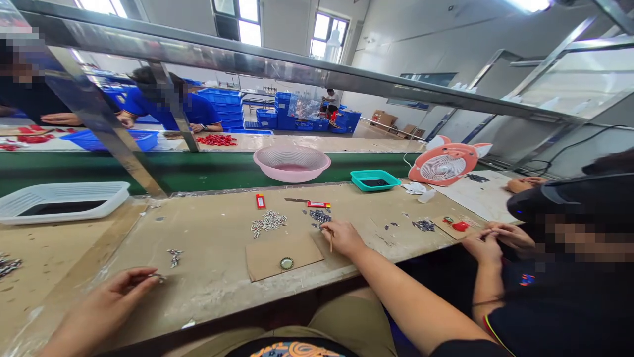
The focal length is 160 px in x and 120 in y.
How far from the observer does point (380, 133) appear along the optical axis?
5.130 m

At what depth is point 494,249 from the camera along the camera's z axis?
0.436m

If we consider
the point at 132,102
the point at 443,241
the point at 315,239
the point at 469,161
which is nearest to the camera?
the point at 315,239

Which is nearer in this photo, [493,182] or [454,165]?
[454,165]

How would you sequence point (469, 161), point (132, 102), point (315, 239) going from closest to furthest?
point (315, 239)
point (469, 161)
point (132, 102)

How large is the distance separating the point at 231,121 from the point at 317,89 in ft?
10.735

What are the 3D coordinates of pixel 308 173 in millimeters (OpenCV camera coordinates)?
(-18, -51, 665)

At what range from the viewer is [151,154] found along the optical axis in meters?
0.779

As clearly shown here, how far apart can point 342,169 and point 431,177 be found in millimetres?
457

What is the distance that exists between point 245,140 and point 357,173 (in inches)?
31.00

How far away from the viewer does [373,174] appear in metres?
0.742

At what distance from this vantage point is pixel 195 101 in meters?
1.030

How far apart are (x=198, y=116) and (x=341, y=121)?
352.5 cm

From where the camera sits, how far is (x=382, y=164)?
101.5 centimetres

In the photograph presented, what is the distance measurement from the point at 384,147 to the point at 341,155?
0.544 meters

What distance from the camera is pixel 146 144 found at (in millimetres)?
779

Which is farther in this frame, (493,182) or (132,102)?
(493,182)

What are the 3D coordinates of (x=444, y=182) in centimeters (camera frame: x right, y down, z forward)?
(70.2, 0.5, 82.4)

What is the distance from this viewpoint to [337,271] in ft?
1.233

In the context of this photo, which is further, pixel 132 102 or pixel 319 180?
pixel 132 102

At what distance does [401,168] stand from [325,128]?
3016 millimetres

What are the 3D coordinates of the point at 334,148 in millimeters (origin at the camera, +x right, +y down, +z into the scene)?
(158, -328, 1127)

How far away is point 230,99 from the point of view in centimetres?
170.7
